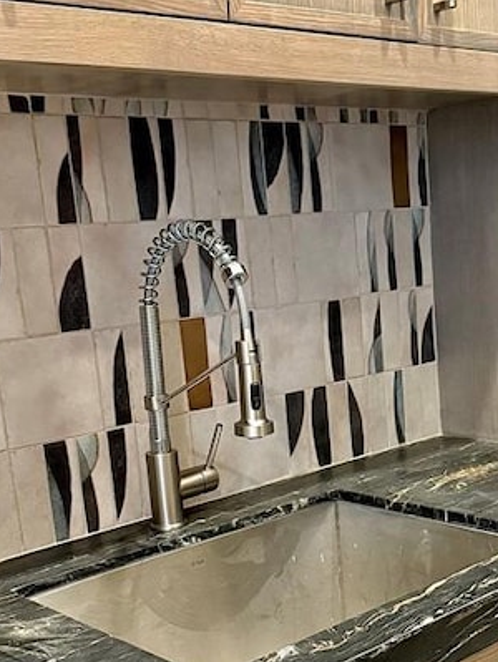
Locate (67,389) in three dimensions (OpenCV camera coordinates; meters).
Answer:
(-0.24, 0.08, 1.37)

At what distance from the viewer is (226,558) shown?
1417mm

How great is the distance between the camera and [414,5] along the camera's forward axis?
1319 millimetres

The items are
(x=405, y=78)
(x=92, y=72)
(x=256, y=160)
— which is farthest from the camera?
(x=256, y=160)

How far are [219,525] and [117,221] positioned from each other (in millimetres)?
444

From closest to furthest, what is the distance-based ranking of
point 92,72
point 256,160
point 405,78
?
point 92,72
point 405,78
point 256,160

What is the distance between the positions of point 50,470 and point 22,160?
15.8 inches

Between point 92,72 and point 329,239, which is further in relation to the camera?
point 329,239

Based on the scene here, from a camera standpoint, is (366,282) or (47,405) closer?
(47,405)

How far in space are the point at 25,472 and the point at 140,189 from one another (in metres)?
0.42

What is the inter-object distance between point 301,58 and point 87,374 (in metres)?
0.50

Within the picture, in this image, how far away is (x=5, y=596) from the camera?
120 centimetres

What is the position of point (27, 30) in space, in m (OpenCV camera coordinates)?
(-0.20, -0.28, 1.00)

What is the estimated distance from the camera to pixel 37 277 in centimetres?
135

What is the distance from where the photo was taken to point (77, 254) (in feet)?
4.53

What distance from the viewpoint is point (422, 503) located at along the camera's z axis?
1.41 metres

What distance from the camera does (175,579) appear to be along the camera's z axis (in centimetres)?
136

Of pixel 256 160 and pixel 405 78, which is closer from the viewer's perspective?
pixel 405 78

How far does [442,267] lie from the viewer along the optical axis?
71.2 inches

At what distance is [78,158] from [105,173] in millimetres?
42

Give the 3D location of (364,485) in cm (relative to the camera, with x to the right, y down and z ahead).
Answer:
(18, 24, 155)

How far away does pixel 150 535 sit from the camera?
54.4 inches

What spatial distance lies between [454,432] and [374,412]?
0.19 m
